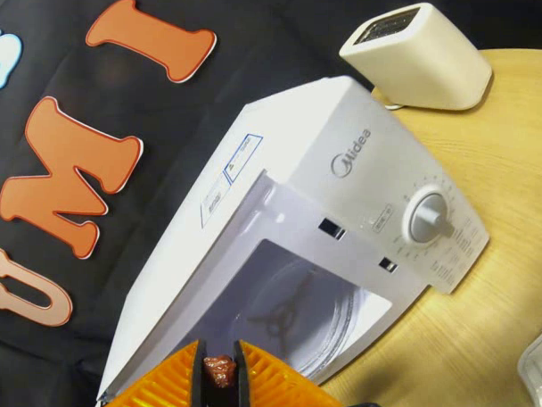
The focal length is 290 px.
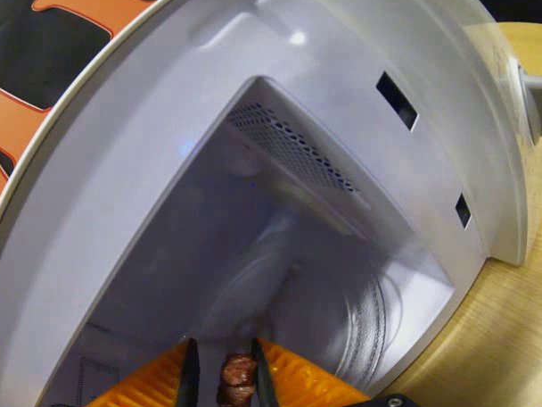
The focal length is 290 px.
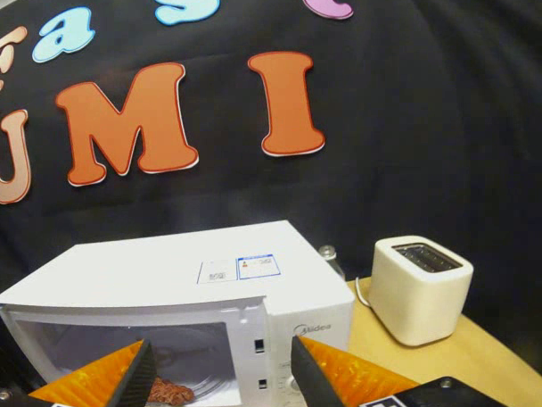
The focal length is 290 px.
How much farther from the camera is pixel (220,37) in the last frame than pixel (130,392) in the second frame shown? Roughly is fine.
23 in.
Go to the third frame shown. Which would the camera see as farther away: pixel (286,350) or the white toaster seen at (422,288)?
The white toaster seen at (422,288).
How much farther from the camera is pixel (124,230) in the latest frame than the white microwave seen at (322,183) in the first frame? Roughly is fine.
20 in.
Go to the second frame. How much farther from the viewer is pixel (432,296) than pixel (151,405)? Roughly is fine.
Around 4 in.
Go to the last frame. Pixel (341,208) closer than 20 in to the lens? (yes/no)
No.
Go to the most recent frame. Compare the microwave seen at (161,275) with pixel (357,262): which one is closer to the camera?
The microwave seen at (161,275).
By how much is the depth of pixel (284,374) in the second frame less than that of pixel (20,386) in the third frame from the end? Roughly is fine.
16 in.
